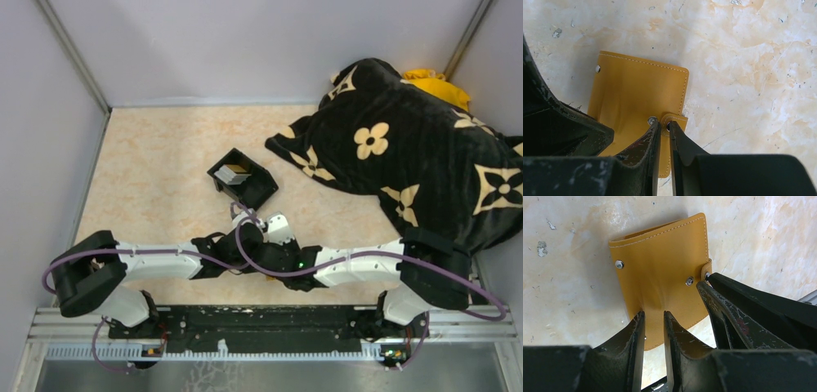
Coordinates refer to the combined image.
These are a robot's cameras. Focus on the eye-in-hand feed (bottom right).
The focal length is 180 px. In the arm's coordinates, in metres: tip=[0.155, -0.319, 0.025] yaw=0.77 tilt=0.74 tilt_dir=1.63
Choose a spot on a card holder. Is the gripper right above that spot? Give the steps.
Card holder: at (662, 263)
Where the gripper would land: (652, 314)
Offset right in the picture ≈ 0.006 m
Offset up in the picture ≈ 0.043 m
Picture right, in the arm's axes = (cos(yaw), sin(yaw)) = (cos(0.77), sin(0.77)) = (0.718, 0.696)
Picture up, in the arm's axes = (-sin(yaw), cos(yaw)) = (-0.696, 0.718)
Move = offset right * picture right + offset up * picture up = 0.006 * (0.718, 0.696) + 0.043 * (-0.696, 0.718) = (-0.026, 0.035) m
Goal = tip + move = (0.155, -0.319) + (-0.026, 0.035) = (0.129, -0.284) m
Length of the move = sqrt((-0.026)^2 + 0.035^2) = 0.044 m
Lined up (within 0.02 m)? 0.044 >= 0.02, so no
